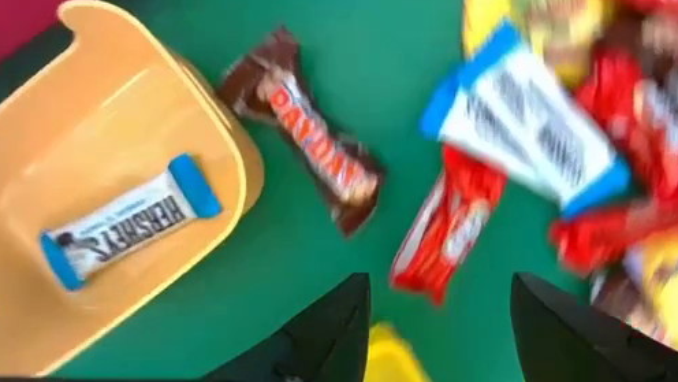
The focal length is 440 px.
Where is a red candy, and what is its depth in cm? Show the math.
Position in the image: (442, 233)
Opposite edges: (420, 291), (477, 161)
Span in pixels = √((477 - 420)² + (291 - 161)²) = 142 px
Physical span ≈ 7.0 cm
Depth = focal length × physical span / span in pixels = 440 × 7.0 / 142 = 21.7 cm
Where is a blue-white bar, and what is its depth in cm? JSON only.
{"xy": [127, 226], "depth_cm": 22.2}
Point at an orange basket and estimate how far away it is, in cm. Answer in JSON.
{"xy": [25, 212], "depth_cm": 23.1}
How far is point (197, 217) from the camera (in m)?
0.22
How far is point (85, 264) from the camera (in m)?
0.22
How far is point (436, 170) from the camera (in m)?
0.23
